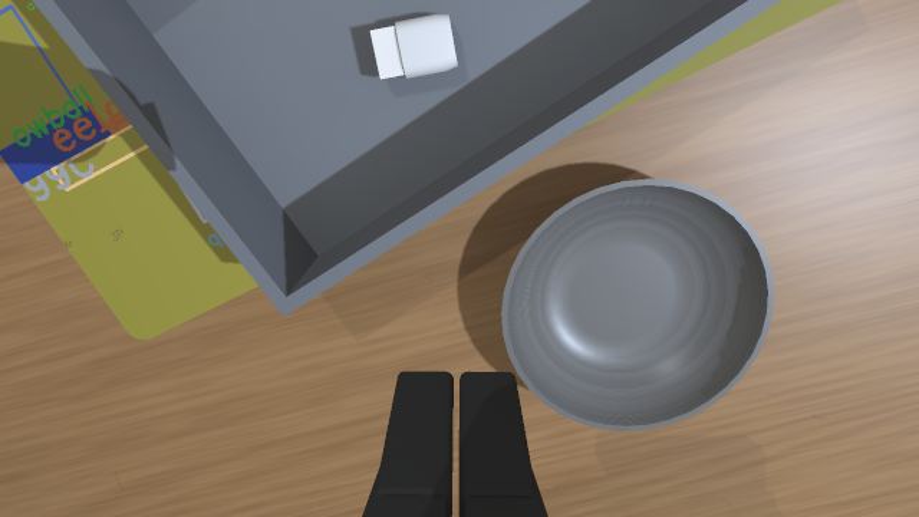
Aiming the end effector at the plug @ 415,48 requires, in the camera image, a move up.
To be in line with the bowl @ 638,305, the fingertips should slide 0.101 metres right.
The side-to-side move that centers the gripper on the plug @ 415,48 is 0.020 metres left.
The lateral move that lines the hand up with pixel 715,320 is 0.142 metres right.
In the pointing direction, the distance still to close between the jaws and the plug @ 415,48 is 0.212 metres.
The distance from the fingertips to pixel 62,483 is 0.395 metres.
To aim the arm at pixel 55,164, jog it 0.215 metres left and 0.002 metres up.
Moving straight along its axis, the tool tip reaches the level of the bowl @ 638,305 after 0.226 metres.
